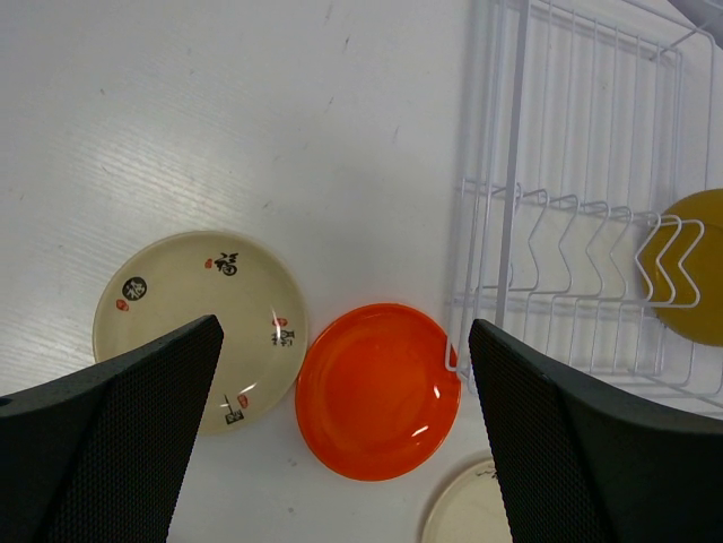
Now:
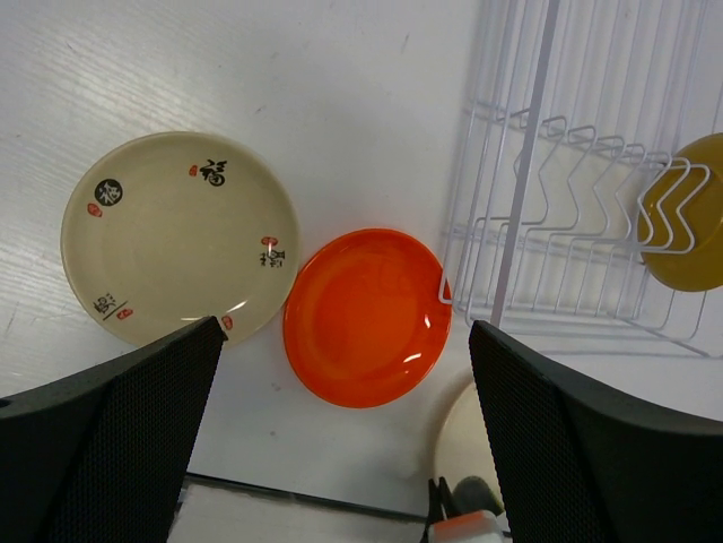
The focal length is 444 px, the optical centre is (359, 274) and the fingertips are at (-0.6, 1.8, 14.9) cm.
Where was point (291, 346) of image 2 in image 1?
[304, 420]
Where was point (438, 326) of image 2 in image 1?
[448, 396]
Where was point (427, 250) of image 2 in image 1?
[431, 320]
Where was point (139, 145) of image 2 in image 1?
[161, 246]
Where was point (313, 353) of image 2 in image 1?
[325, 426]
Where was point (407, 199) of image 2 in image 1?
[408, 273]
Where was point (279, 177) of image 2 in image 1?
[286, 262]
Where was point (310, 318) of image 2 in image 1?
[321, 391]
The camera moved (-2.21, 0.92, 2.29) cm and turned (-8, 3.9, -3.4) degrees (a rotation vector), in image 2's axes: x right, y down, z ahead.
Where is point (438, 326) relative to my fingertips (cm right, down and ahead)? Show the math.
In image 1: (448, 396)
Lens distortion: small
Corrected for the turn = (448, 396) rotated by (8, -3.9, 3.4) degrees = (410, 334)
Parallax in x = 410 − 438 = -28 px
Pixels from centre = 410 − 359 = 51 px
Depth = (focal length × move right − pixels from centre × move ahead) ÷ parallax = (444 × (-2.21) − 51 × 2.29) ÷ (-28) = (-981.24 − 116.79) ÷ (-28) = -1098.03 ÷ (-28) = 39.2 cm
Right of the camera = (x − centre x) × depth ÷ focal length = (438 − 359) × 39.2 ÷ 444 = 7.0 cm
Down from the camera = (y − centre y) × depth ÷ focal length = (326 − 274) × 39.2 ÷ 444 = 4.6 cm
Offset = (right, down, depth) − fingertips = (7.0, 4.6, 39.2) − (-0.6, 1.8, 14.9) = (7.6, 2.8, 24.3) cm
Between the fingers? no
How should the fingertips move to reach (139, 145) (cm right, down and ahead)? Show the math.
In image 1: (161, 246)
Lens distortion: small, but the shift is too small to rely on once the turn is undone
Estimated depth ≈ 28.1 cm
Right of the camera ≈ -14.1 cm
Down from the camera ≈ -8.2 cm
Offset = (right, down, depth) − fingertips = (-14.1, -8.2, 28.1) − (-0.6, 1.8, 14.9) = (-13.5, -10.0, 13.2) cm
Between the fingers? no
